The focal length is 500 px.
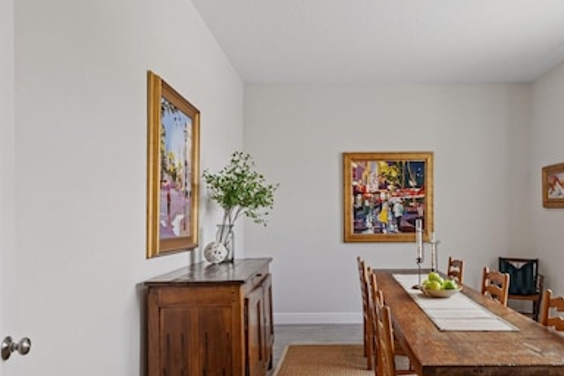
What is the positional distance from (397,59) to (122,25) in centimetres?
313

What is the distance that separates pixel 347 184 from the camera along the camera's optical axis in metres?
5.91

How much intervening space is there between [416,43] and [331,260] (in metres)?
2.66

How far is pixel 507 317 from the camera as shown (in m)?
2.34

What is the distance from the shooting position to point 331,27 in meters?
4.28

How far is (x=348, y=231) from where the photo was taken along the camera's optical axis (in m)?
5.89

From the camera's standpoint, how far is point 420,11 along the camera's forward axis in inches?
153

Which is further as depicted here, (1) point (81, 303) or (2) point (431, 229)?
(2) point (431, 229)

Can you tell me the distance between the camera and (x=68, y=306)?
2.08 meters

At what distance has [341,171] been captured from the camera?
5.97m

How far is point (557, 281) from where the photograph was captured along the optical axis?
496 centimetres

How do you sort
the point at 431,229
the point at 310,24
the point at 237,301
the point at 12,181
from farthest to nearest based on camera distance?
the point at 431,229, the point at 310,24, the point at 237,301, the point at 12,181

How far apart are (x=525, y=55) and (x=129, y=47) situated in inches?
152

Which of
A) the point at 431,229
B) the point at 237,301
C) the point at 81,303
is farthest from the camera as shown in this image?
the point at 431,229

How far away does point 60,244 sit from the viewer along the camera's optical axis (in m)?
2.03

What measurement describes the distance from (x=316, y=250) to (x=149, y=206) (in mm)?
3265

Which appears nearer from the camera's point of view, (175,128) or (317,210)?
(175,128)

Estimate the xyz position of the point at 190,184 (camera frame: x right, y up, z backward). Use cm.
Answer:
(-66, 2, -376)

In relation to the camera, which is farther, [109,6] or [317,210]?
[317,210]

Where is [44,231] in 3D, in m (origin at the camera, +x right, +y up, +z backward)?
(-0.86, -0.16, -1.92)

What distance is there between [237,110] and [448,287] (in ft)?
11.6

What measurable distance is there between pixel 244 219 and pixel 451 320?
3.87 metres

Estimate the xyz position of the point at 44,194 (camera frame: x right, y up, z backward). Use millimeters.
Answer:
(-857, -28, -1923)
